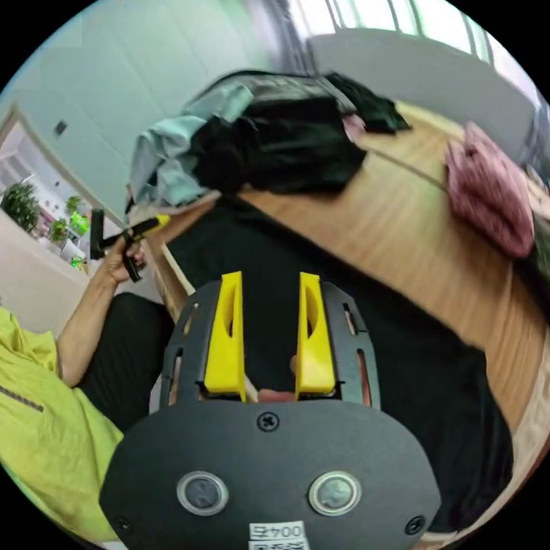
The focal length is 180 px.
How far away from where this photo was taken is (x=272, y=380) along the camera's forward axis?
0.23 metres

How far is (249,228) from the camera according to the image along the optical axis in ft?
1.24

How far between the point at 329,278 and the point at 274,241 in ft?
0.41

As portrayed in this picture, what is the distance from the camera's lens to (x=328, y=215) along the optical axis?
35.6 cm

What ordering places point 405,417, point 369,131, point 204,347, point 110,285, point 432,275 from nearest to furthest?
point 204,347
point 405,417
point 432,275
point 110,285
point 369,131

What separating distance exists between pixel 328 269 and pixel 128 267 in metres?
0.42

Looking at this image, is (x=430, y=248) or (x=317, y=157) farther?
(x=317, y=157)

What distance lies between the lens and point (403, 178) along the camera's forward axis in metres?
0.35

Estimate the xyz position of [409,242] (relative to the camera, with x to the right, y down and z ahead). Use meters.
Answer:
(0.251, -0.062, 0.288)

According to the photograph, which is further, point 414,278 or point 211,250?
point 211,250

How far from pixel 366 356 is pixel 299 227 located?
0.32 metres

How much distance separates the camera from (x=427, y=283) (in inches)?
9.78

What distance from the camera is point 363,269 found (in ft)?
0.94

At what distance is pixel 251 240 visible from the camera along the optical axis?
36.1 centimetres

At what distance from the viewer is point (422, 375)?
18.6 centimetres

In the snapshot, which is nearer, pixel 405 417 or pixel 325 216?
pixel 405 417

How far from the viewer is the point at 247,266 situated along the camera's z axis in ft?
1.10

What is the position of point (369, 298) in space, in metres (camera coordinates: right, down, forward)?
(0.142, 0.035, 0.254)

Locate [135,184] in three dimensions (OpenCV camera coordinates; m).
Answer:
(-0.468, -0.312, 0.467)

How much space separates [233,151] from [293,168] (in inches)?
6.12

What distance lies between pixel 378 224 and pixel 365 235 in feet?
0.14

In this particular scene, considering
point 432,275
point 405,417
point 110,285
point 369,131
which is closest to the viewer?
point 405,417

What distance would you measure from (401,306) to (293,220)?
0.845 ft
